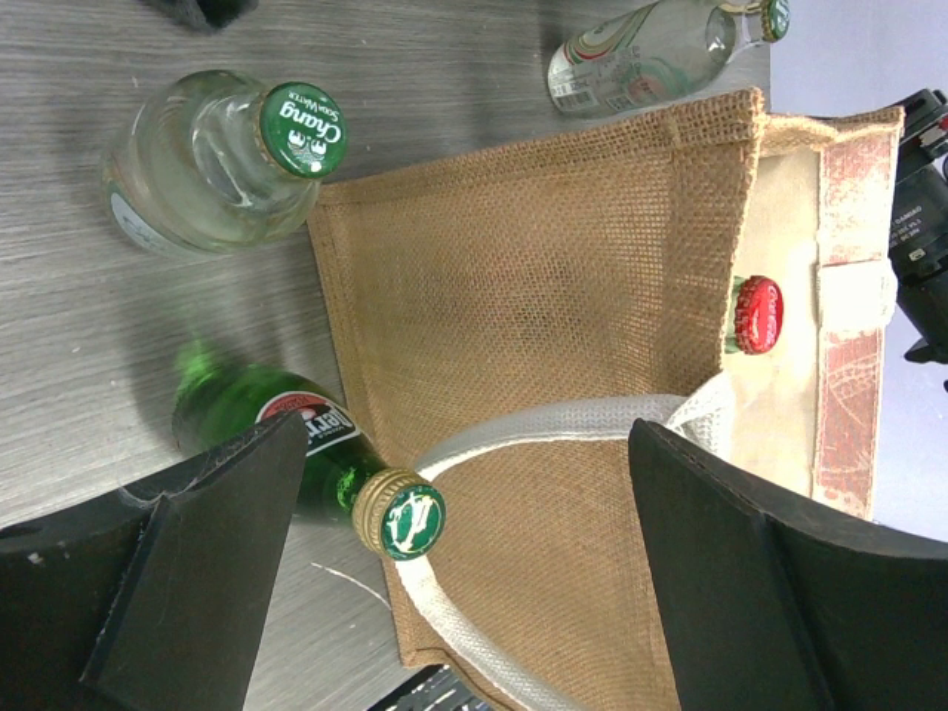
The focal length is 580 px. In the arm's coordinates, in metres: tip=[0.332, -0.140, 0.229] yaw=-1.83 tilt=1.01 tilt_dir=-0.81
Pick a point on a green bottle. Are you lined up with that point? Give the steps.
Green bottle: pixel (237, 399)
Spot straight below the gripper: (257, 373)
Error right in the image ~ -0.011 m
Error up in the image ~ -0.010 m
Image right, in the arm's axes = (cos(yaw), sin(yaw)) = (cos(-1.83), sin(-1.83)) = (-0.256, -0.967)
Image up, in the arm's axes = (-sin(yaw), cos(yaw)) = (0.967, -0.256)
Move = error right * image right + error up * image up = -0.011 * (-0.256, -0.967) + (-0.010) * (0.967, -0.256) = (-0.007, 0.013) m
Goal = tip + move = (0.332, -0.140) + (-0.007, 0.013) = (0.325, -0.127) m
Length of the move = sqrt((-0.007)**2 + 0.013**2) = 0.015 m
Lined up (within 0.02 m)? 0.015 < 0.02, so yes
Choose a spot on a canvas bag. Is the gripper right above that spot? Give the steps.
Canvas bag: pixel (563, 282)
Spot straight below the gripper: (257, 373)
Error right in the image ~ 0.081 m
Error up in the image ~ 0.041 m
Image right, in the arm's axes = (cos(yaw), sin(yaw)) = (cos(-1.83), sin(-1.83)) = (-0.256, -0.967)
Image up, in the arm's axes = (-sin(yaw), cos(yaw)) = (0.967, -0.256)
Move = error right * image right + error up * image up = 0.081 * (-0.256, -0.967) + 0.041 * (0.967, -0.256) = (0.019, -0.089) m
Goal = tip + move = (0.332, -0.140) + (0.019, -0.089) = (0.351, -0.229) m
Length of the move = sqrt(0.019**2 + (-0.089)**2) = 0.091 m
Lined up (within 0.02 m)? 0.091 >= 0.02, so no
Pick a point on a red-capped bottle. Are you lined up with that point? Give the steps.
Red-capped bottle: pixel (757, 314)
Spot straight below the gripper: (257, 373)
Error right in the image ~ 0.107 m
Error up in the image ~ 0.029 m
Image right, in the arm's axes = (cos(yaw), sin(yaw)) = (cos(-1.83), sin(-1.83)) = (-0.256, -0.967)
Image up, in the arm's axes = (-sin(yaw), cos(yaw)) = (0.967, -0.256)
Move = error right * image right + error up * image up = 0.107 * (-0.256, -0.967) + 0.029 * (0.967, -0.256) = (0.001, -0.111) m
Goal = tip + move = (0.332, -0.140) + (0.001, -0.111) = (0.333, -0.251) m
Length of the move = sqrt(0.001**2 + (-0.111)**2) = 0.111 m
Lined up (within 0.02 m)? 0.111 >= 0.02, so no
